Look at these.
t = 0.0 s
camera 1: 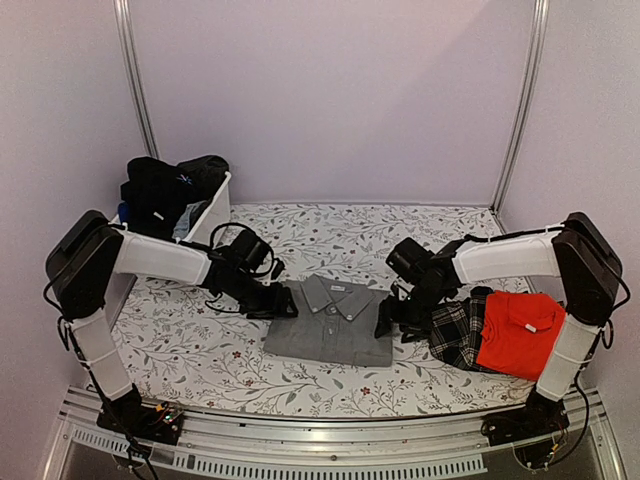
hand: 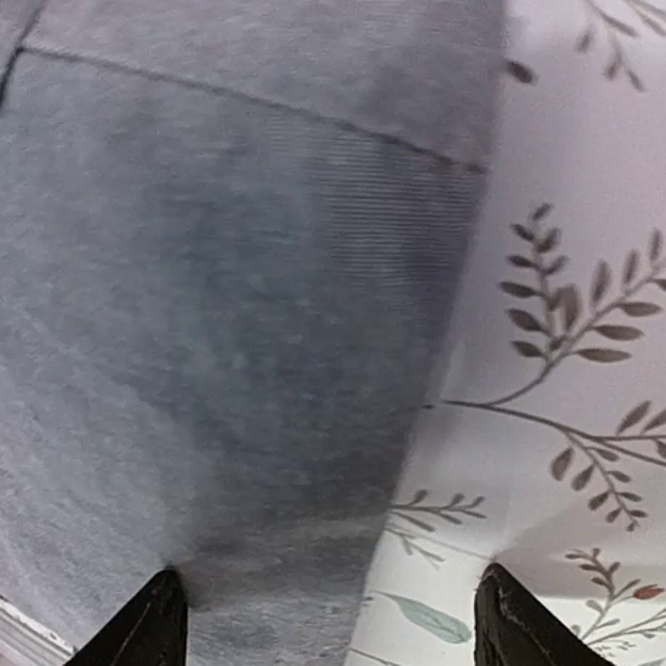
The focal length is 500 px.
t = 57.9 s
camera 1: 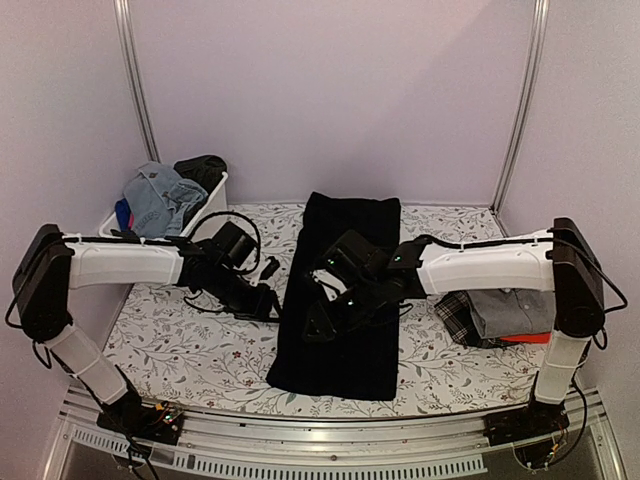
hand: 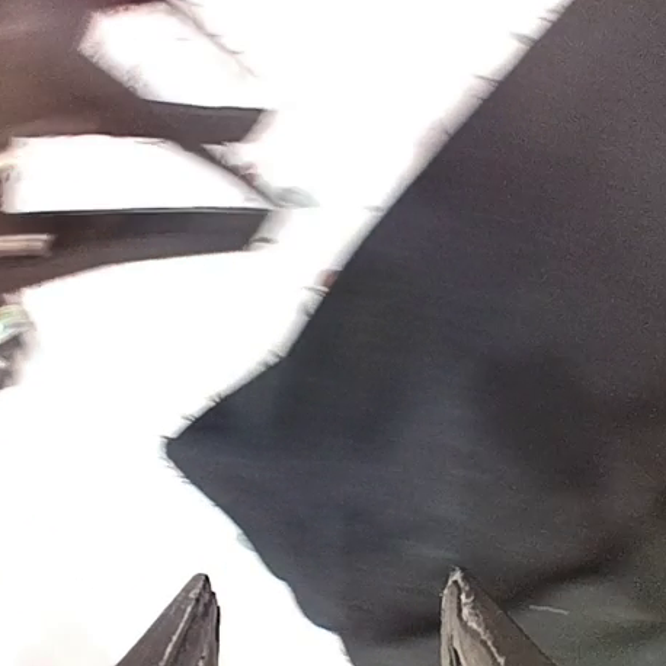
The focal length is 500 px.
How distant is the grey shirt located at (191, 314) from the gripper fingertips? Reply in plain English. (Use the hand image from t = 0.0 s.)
Straight-line range from the fingertips to the grey shirt located at (191, 314): 2.5 inches.
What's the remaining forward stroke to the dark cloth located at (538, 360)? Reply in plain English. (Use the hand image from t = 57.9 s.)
The approach-axis offset between the TCP and the dark cloth located at (538, 360) is 2.8 inches.
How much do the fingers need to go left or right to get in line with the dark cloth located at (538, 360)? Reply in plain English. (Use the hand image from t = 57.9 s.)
To be in line with the dark cloth located at (538, 360), the fingertips should slide 2.7 inches to the right.
